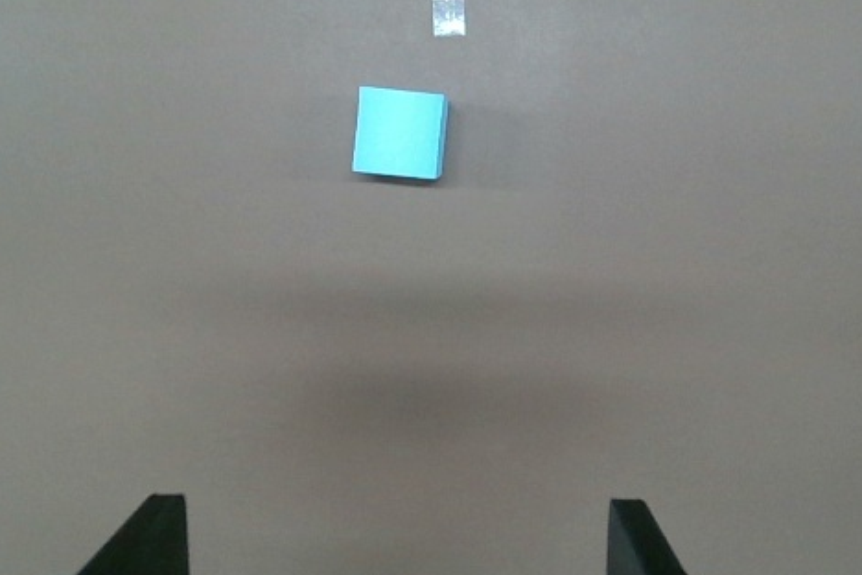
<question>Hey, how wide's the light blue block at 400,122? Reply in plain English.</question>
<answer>A gripper closing on the light blue block at 400,122 needs an opening of about 6.7 centimeters.</answer>
